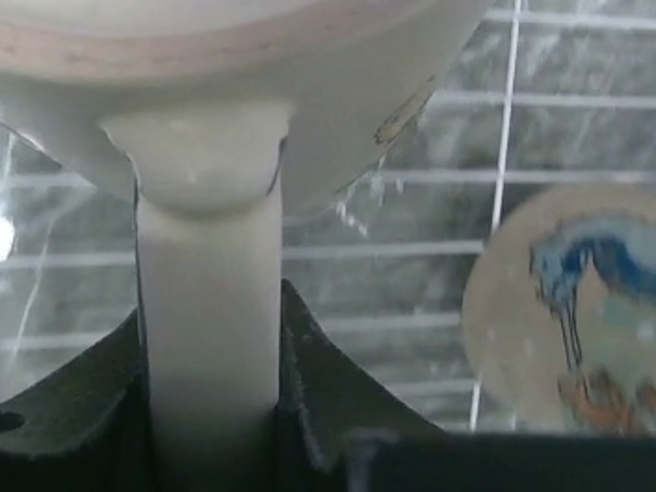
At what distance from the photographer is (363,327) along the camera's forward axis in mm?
308

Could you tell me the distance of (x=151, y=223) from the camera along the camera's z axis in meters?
0.079

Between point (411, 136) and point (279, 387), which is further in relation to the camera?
point (411, 136)

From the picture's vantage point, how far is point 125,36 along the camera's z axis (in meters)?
0.061

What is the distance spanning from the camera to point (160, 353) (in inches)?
3.49

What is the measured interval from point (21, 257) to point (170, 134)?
0.210 m

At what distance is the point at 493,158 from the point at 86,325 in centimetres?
17.5

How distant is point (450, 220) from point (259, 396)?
223 millimetres

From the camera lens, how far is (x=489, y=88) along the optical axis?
0.293 metres

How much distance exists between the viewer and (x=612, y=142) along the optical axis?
1.042ft

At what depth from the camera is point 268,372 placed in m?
0.092

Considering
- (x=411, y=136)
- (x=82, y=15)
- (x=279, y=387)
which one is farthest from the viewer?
(x=411, y=136)

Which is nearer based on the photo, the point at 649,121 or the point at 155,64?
the point at 155,64

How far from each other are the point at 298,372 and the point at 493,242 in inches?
7.21

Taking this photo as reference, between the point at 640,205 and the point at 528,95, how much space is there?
0.261ft

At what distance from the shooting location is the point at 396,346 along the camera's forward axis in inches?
12.44

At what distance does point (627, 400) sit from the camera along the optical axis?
0.203 m

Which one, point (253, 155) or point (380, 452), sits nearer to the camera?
point (380, 452)

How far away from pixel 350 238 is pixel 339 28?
0.765ft

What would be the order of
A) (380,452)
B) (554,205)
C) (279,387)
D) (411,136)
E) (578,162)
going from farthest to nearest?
(578,162) → (411,136) → (554,205) → (279,387) → (380,452)

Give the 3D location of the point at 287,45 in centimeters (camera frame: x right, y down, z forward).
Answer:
(-0.4, -1.7, 6.2)

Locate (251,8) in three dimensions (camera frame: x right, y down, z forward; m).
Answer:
(-0.007, -0.020, 0.061)

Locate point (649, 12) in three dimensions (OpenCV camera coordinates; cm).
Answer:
(13.1, -9.6, 30.4)
